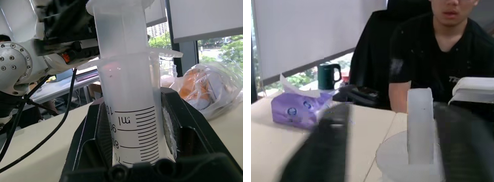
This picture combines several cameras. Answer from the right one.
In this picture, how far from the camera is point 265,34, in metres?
From the viewpoint of this photo, point 265,34 is 0.965 m away.

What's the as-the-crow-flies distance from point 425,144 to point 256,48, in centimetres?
Straight-line distance, point 425,144 to point 256,48: 95.9 cm.

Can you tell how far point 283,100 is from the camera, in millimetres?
Point 283,100 sits 580 mm from the camera.

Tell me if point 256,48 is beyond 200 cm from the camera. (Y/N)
N.

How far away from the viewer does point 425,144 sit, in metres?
The distance from the camera to point 425,144 is 0.110 m.

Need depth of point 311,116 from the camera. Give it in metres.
From where the picture was taken, point 311,116 is about 0.567 m away.

